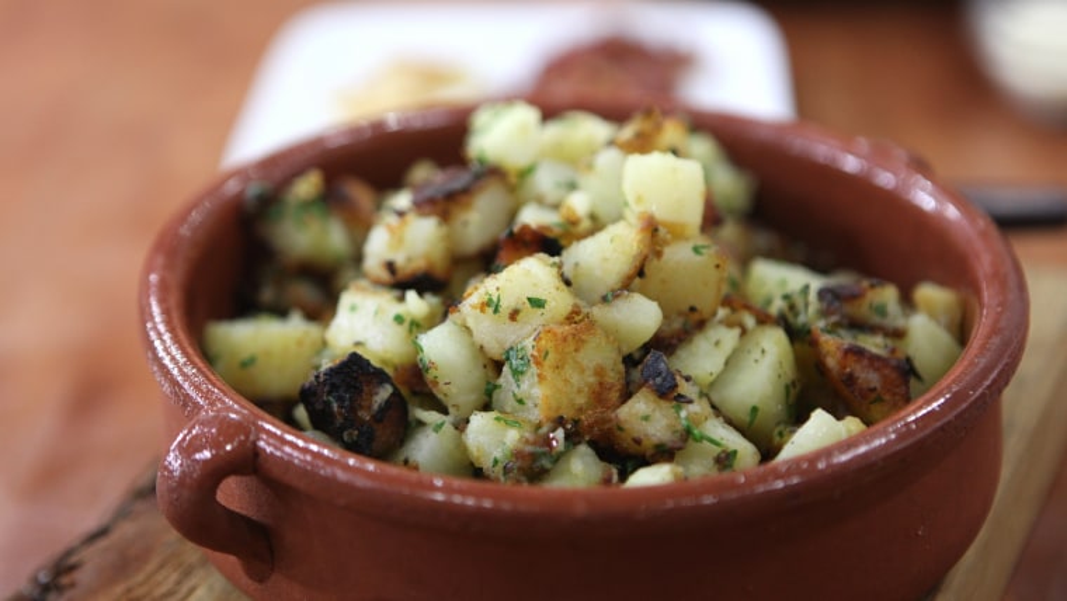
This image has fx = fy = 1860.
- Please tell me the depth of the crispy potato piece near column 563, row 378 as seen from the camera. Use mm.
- 338 millimeters
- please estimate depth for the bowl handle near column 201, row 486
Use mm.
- 323 millimeters
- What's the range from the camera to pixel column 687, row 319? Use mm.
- 365 millimeters
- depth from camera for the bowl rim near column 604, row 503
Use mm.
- 307 millimeters
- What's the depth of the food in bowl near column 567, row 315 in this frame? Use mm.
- 351 millimeters
